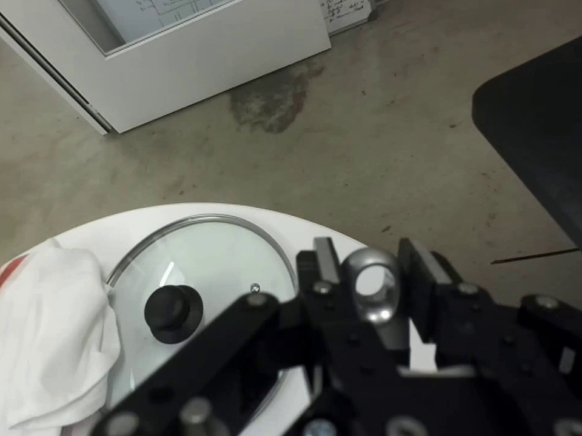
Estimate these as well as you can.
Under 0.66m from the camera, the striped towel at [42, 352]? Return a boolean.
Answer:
true
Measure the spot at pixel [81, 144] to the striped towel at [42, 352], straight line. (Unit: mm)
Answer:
Somewhere around 1771mm.
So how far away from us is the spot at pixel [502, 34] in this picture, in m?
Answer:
1.539m, roughly.
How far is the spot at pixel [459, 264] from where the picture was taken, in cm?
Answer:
I'd estimate 119.8cm.
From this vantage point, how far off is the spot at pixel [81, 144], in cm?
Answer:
Close to 199.0cm.
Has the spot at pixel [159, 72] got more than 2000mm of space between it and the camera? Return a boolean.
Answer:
false
